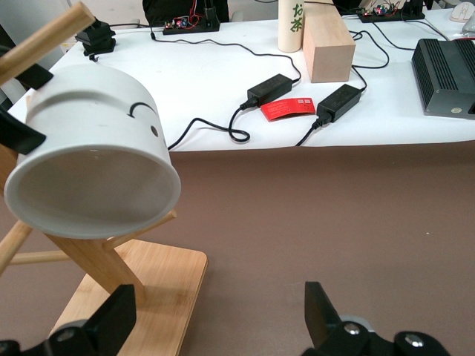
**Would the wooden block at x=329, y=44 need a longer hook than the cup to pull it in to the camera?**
yes

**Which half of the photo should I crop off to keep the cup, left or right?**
right

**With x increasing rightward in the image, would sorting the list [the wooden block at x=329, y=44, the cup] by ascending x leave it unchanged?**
no

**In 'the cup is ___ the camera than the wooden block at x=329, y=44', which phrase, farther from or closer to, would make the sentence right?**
closer to

